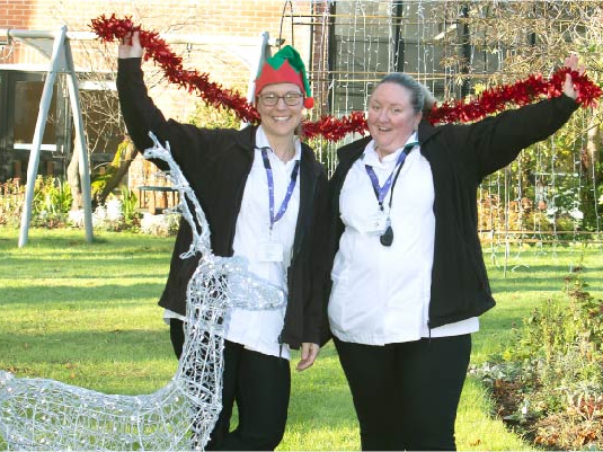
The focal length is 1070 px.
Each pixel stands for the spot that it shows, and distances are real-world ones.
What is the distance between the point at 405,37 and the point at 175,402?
12.5 metres

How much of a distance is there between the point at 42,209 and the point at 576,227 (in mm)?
7397

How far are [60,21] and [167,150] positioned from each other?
537 inches

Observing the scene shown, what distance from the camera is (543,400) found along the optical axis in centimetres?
583

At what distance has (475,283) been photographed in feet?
12.2

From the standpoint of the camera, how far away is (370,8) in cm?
1582

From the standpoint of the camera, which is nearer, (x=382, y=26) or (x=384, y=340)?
(x=384, y=340)

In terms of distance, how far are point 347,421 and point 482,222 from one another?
25.6 feet

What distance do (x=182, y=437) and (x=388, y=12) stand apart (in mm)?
12363

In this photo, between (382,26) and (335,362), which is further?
(382,26)

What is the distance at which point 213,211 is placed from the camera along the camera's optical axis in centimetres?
376

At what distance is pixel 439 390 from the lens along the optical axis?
3.67 meters

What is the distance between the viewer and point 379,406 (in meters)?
3.85

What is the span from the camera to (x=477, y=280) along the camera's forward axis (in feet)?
12.2

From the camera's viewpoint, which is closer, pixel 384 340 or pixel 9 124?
pixel 384 340

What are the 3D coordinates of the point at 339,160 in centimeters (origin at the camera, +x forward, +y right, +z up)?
(392, 14, 24)

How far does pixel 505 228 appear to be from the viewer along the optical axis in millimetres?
12664

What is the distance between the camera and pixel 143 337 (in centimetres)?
784

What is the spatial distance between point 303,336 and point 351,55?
12611 millimetres

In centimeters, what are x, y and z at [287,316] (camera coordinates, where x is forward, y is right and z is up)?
(370, -5, -31)

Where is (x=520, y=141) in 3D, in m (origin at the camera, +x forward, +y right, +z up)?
(3.65, 0.74, 0.29)

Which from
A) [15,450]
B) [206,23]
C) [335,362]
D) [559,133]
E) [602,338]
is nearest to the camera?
[15,450]

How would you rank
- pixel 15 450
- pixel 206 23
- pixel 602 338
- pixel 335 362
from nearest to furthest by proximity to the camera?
pixel 15 450 → pixel 602 338 → pixel 335 362 → pixel 206 23
